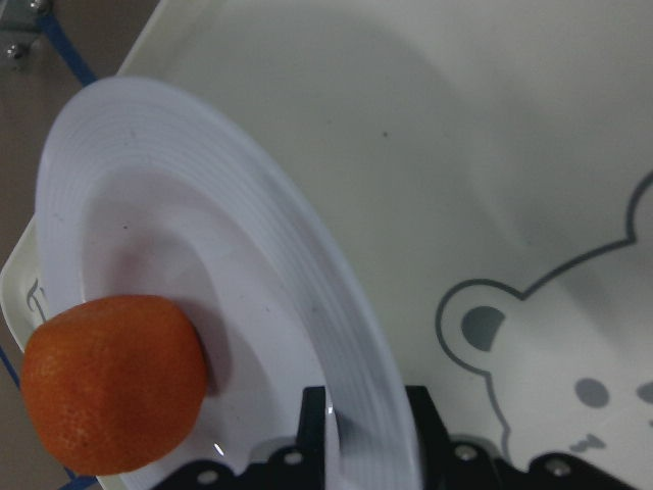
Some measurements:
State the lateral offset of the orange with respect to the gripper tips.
9.3 centimetres left
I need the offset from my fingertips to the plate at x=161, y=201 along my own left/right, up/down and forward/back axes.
7.9 centimetres left, 7.1 centimetres up and 3.8 centimetres forward
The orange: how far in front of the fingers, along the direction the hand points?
about 2.1 centimetres
